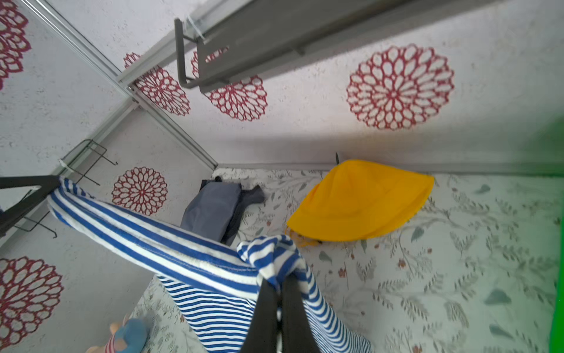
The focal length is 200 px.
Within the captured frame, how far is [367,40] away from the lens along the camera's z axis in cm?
31.5

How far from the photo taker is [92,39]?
55.0cm

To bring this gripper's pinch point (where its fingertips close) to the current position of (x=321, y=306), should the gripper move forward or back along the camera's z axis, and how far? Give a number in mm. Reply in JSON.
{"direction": "forward", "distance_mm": 22}

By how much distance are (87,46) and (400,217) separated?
913 mm

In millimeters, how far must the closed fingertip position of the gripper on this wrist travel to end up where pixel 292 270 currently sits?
10

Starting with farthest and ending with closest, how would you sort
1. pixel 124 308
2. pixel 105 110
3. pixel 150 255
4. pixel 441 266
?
1. pixel 124 308
2. pixel 105 110
3. pixel 441 266
4. pixel 150 255

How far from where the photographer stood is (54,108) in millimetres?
532

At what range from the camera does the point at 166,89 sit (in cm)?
61.0

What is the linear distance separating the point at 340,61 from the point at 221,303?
0.381m

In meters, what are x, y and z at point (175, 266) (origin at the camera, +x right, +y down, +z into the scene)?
(-0.075, 0.062, 0.142)

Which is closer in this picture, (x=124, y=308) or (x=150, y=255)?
(x=150, y=255)

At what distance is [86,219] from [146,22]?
17.13 inches

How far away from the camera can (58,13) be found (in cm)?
51.3

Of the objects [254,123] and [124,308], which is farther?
[124,308]

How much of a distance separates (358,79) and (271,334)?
403 mm

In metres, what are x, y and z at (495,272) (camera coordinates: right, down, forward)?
(0.325, 0.139, 0.296)

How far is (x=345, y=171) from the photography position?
49.0cm

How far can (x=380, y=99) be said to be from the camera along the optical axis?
386 mm

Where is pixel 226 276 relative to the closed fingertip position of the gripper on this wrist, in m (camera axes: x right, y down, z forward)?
(-0.033, 0.009, 0.026)

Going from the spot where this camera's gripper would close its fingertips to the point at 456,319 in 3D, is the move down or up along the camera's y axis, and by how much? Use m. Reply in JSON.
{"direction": "down", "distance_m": 0.150}

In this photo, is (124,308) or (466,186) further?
(124,308)

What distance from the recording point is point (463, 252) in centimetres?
32.5

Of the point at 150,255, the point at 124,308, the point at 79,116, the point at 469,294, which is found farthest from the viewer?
the point at 124,308

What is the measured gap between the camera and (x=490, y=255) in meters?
0.308

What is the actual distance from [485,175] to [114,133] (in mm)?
968

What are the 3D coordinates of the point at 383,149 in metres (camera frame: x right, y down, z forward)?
(0.255, -0.053, 0.484)

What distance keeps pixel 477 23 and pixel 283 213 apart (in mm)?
483
